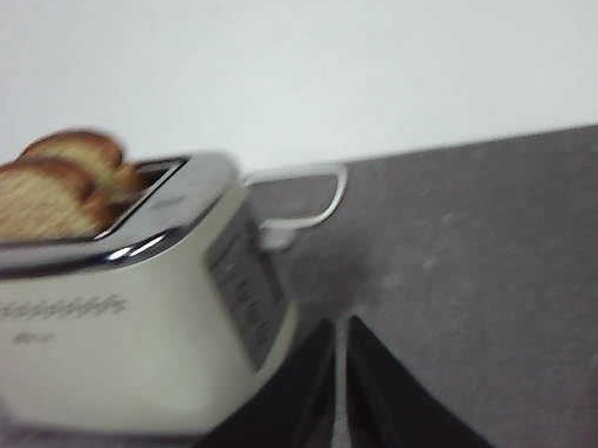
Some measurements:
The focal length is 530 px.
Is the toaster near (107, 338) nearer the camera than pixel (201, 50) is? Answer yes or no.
Yes
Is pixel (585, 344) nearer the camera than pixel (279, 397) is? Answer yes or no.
No
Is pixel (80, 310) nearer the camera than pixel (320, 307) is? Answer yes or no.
Yes
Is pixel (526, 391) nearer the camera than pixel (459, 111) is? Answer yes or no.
Yes
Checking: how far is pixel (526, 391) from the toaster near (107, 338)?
28.3 cm
